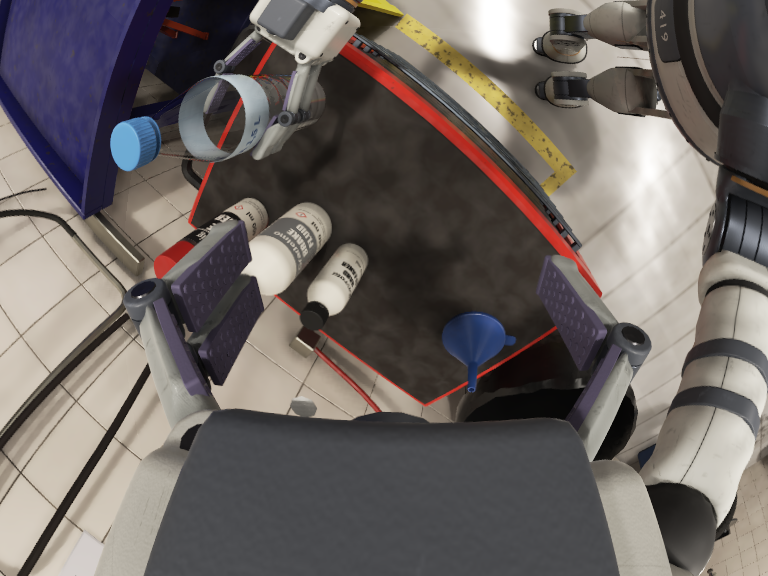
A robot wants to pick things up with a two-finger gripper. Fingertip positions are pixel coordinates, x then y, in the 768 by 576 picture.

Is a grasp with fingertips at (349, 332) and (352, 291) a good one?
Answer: No

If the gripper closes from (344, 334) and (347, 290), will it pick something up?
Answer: No

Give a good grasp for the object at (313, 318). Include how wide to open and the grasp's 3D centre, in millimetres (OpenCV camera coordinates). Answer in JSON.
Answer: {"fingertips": [[305, 291], [339, 314]], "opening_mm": 55, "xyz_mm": [-80, 20, 429]}

